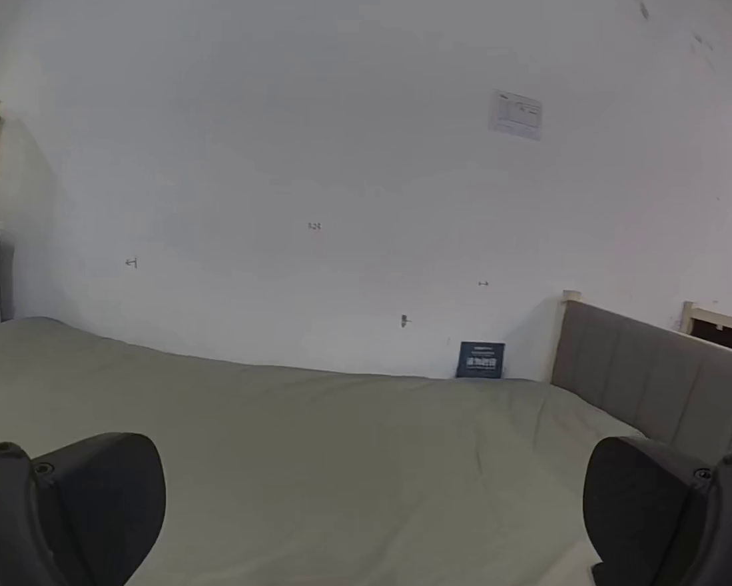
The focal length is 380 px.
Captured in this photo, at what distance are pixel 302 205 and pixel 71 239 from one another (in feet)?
2.974

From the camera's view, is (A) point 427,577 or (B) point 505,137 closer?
(A) point 427,577

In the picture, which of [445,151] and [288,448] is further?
[445,151]

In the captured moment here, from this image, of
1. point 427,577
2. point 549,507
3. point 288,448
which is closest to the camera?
point 427,577

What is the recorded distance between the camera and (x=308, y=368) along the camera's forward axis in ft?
4.219

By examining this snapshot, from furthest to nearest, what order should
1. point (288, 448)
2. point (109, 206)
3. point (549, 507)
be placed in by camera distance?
point (109, 206)
point (288, 448)
point (549, 507)

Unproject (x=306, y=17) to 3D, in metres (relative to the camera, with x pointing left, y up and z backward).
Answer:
(0.222, 0.966, -1.094)

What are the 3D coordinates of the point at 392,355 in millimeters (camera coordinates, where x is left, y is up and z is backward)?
(-92, -218, -1315)

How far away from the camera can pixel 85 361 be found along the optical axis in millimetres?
901

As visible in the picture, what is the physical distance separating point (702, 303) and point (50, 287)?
9.864 feet

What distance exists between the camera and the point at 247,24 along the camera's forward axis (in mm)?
1076

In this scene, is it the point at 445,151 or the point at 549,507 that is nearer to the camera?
the point at 549,507

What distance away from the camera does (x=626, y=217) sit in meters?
1.336

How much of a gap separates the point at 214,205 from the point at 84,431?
81.5 centimetres

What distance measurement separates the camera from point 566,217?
1.307 meters

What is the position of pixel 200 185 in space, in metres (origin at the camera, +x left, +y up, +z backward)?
(0.562, 0.352, -1.161)

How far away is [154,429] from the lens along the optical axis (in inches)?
27.50

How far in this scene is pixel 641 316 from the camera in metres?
1.424

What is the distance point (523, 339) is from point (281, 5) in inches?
60.70

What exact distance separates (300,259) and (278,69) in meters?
0.660

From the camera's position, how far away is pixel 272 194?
1.191 m

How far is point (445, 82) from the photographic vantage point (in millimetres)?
1181

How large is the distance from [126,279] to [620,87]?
214.7 centimetres
